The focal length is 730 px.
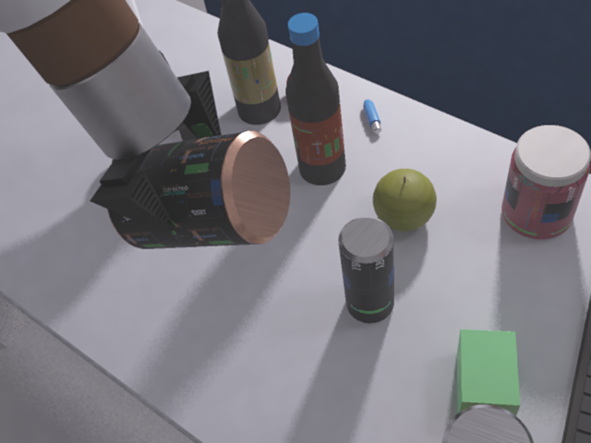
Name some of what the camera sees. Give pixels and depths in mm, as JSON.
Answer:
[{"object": "jar", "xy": [545, 182], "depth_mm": 739}, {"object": "plug", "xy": [372, 115], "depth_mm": 939}, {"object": "block", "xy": [488, 370], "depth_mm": 683}, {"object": "bottle", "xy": [314, 106], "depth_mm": 789}]

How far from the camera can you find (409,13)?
123.1cm

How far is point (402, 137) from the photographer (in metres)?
0.933

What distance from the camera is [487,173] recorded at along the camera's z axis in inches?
34.82

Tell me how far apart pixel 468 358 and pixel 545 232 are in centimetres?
19.7

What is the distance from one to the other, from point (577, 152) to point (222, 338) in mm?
424

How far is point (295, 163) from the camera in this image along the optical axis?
0.928 m

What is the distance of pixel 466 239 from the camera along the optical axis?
2.736ft

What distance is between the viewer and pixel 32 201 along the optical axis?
943mm

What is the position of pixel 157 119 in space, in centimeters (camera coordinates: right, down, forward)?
(-8.2, -6.1, 43.0)

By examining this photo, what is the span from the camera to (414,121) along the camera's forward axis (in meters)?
0.946

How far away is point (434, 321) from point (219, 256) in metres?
0.262

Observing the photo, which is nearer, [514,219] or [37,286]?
[514,219]

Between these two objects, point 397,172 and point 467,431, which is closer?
point 467,431

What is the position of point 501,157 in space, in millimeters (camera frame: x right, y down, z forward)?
(255, -79, 895)

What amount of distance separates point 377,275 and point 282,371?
0.512ft

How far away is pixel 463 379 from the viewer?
2.234ft

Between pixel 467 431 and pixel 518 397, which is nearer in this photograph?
pixel 467 431
